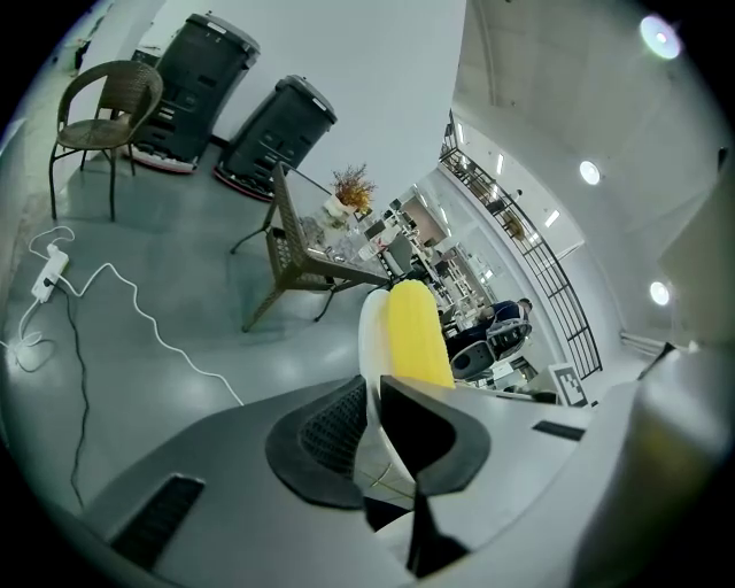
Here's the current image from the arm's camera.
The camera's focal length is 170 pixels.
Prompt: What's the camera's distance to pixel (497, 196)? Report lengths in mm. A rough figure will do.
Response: 3883

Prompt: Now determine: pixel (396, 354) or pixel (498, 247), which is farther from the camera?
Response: pixel (498, 247)

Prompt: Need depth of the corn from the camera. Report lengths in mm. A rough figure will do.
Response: 121

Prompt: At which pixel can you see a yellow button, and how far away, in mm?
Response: Not in the image.

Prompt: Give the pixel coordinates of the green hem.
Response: No green hem in view.

